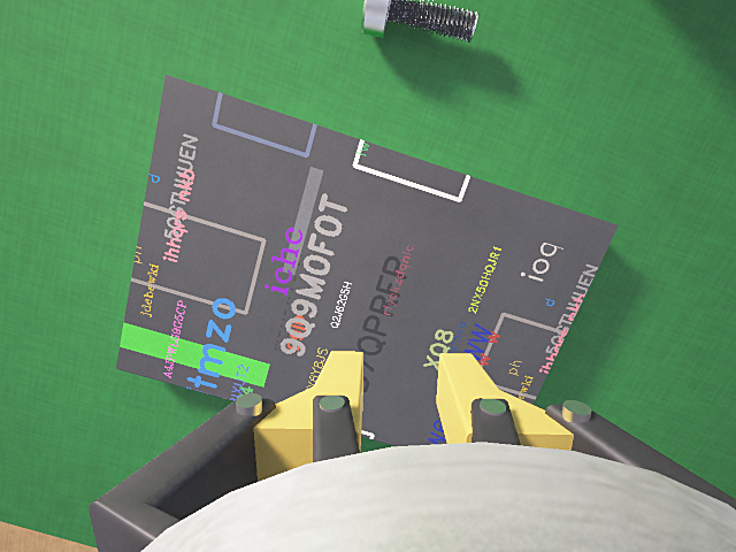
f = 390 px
the bolt @ column 419, row 16 depth from viewpoint: 13.6 centimetres
depth at the spot at column 214, row 322: 16.2 centimetres
estimated depth of the book @ column 339, row 266: 15.6 centimetres
estimated 3D distance, the spot at column 694, row 24 to the spot at column 528, row 185: 8.2 centimetres
estimated depth of the spot at column 303, row 138: 14.4 centimetres
d(the book @ column 339, row 266, the bolt @ column 419, row 16): 9.4 centimetres
camera range to the spot at column 528, row 185: 16.3 centimetres
the spot at column 677, row 209 observed depth: 16.5 centimetres
